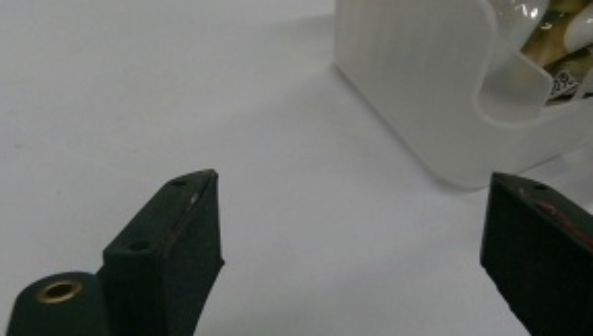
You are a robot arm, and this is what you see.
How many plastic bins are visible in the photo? There is one plastic bin.
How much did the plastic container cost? The photo can't tell.
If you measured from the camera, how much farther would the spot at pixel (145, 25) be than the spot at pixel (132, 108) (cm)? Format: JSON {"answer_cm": 5.5}
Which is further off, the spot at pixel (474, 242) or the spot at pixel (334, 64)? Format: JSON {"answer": "spot at pixel (334, 64)"}
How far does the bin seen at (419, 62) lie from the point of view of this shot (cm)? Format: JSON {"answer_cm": 20.4}
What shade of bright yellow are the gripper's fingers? The gripper's fingers aren't yellow; they are dark, nearly black.
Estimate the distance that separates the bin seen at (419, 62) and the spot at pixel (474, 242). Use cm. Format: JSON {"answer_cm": 8.6}
